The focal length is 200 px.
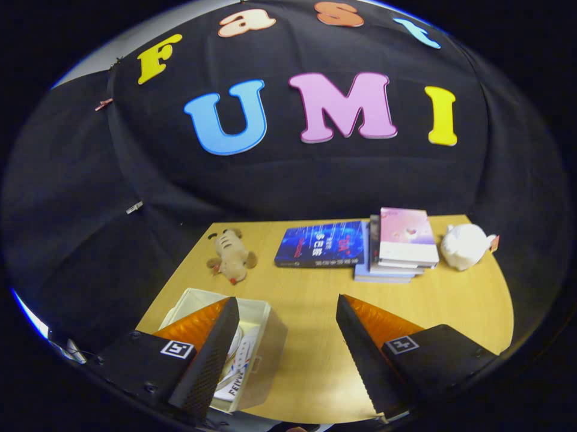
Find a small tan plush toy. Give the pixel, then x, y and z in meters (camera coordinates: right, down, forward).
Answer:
(231, 257), at (-0.183, 0.149, 0.596)

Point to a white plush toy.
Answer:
(465, 246)

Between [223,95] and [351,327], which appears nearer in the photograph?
[351,327]

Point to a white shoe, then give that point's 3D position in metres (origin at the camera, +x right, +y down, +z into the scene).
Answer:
[238,366], at (-0.112, 0.385, 0.304)

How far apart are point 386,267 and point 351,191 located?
408mm

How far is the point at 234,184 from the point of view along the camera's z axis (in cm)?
82.9

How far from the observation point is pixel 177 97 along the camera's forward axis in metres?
0.59

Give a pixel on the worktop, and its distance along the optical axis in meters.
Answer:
(319, 300), 0.455 meters

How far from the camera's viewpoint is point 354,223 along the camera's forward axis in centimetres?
62.0

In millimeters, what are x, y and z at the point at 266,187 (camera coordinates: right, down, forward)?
(-91, -137, 811)

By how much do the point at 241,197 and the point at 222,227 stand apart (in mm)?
194

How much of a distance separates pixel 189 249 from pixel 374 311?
113.0cm

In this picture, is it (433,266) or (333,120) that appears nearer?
(433,266)

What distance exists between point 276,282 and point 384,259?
30.8cm

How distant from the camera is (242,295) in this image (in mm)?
516

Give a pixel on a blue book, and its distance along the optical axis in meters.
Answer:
(320, 244), 0.576 meters

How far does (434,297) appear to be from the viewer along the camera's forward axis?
35.5 cm

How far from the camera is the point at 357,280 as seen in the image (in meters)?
0.48

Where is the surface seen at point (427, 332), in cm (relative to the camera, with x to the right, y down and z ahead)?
(7.1, 6.7, 6.3)

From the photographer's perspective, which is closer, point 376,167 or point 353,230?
point 353,230

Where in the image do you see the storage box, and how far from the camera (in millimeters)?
(267, 336), 274 millimeters

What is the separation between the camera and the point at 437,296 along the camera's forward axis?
0.35 metres

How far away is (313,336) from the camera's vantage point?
365 millimetres
